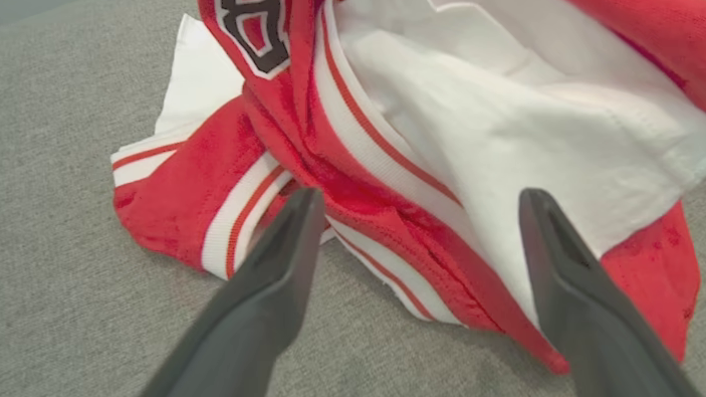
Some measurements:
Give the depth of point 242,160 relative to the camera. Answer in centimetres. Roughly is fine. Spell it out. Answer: Twenty centimetres.
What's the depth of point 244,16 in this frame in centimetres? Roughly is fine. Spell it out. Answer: Sixteen centimetres.
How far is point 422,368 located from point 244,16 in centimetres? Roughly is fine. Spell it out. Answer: Thirteen centimetres.
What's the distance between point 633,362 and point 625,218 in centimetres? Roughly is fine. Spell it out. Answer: Nine centimetres.
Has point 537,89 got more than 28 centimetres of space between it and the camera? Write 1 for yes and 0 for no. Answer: 0
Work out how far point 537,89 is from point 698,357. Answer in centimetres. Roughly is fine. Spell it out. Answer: Thirteen centimetres.
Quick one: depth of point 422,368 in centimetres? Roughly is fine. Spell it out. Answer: Eighteen centimetres.
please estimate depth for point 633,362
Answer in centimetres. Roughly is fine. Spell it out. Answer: Six centimetres.
